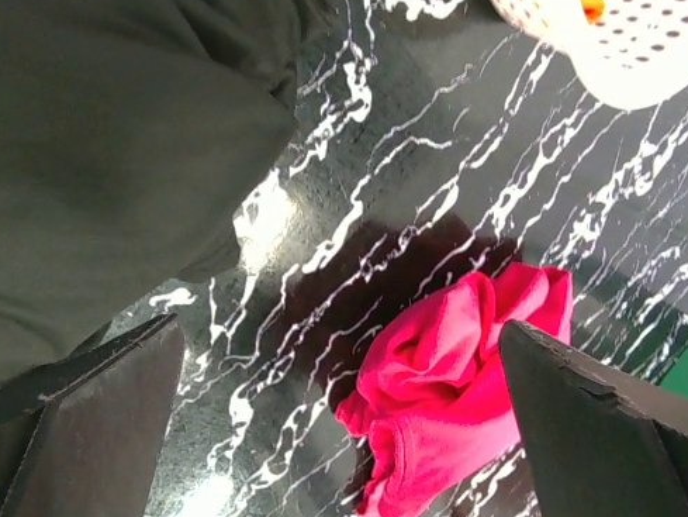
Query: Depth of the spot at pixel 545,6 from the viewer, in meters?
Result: Around 0.238 meters
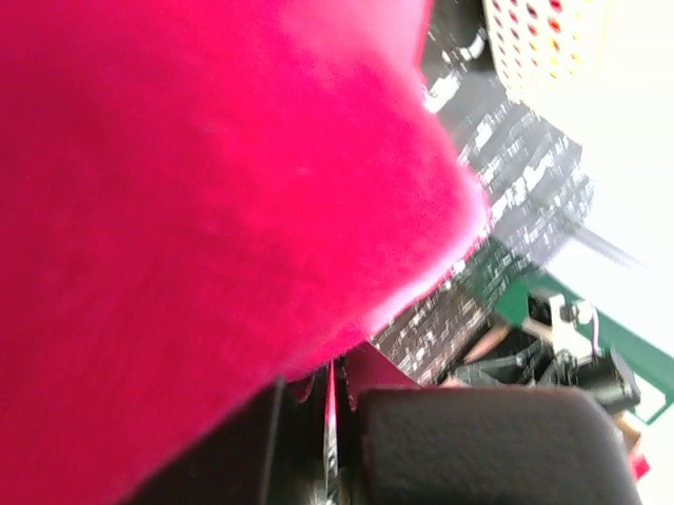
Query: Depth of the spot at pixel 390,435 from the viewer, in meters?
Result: Around 0.033 meters
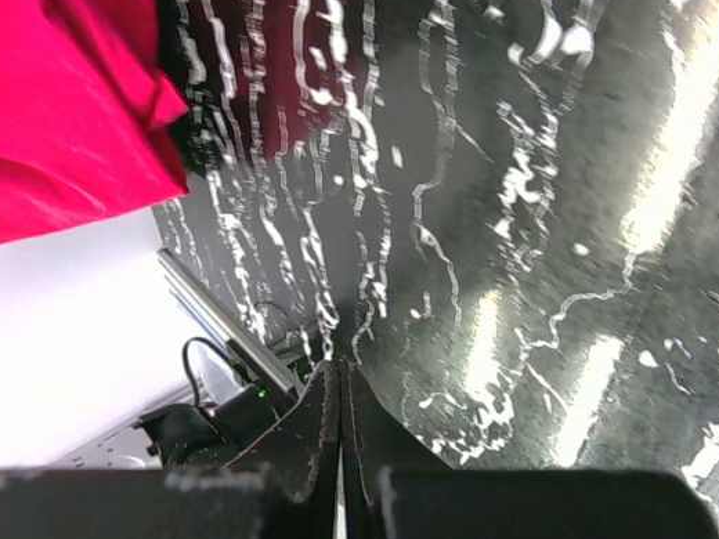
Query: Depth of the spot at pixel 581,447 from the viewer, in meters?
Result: Around 0.255 meters
